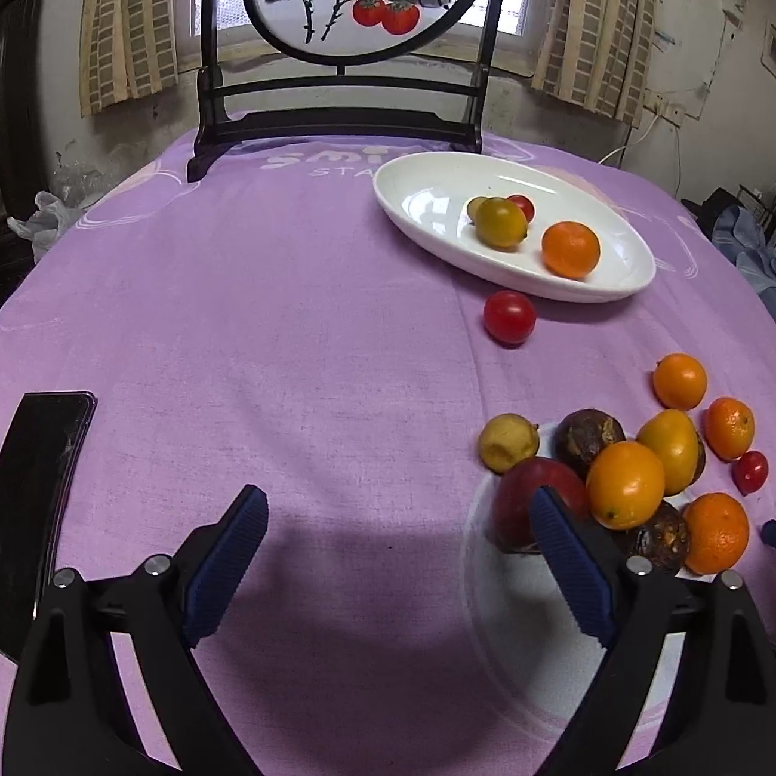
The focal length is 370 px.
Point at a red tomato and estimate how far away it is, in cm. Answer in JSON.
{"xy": [509, 317], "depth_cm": 19.1}
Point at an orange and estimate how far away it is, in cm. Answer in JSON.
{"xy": [570, 249], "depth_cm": 22.6}
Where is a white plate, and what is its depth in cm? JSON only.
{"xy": [439, 200], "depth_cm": 30.5}
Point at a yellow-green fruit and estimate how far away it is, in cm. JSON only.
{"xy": [500, 222], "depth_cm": 24.0}
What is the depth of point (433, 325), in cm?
21.0
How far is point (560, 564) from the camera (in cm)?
8.6
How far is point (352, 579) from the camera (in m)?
0.126
